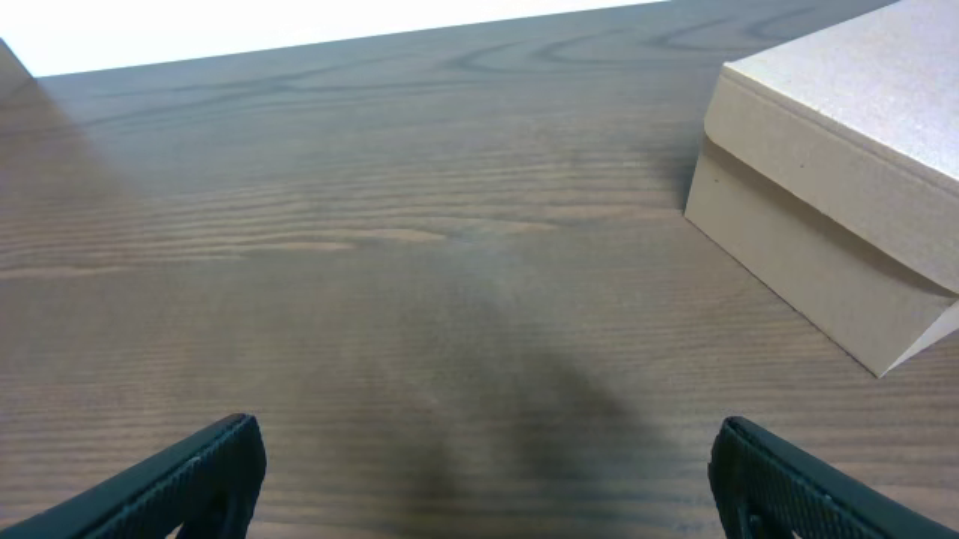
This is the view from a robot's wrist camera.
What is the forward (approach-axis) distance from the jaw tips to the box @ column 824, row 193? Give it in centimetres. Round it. 13 cm.
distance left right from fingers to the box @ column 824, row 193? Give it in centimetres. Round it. Right: 15 cm.
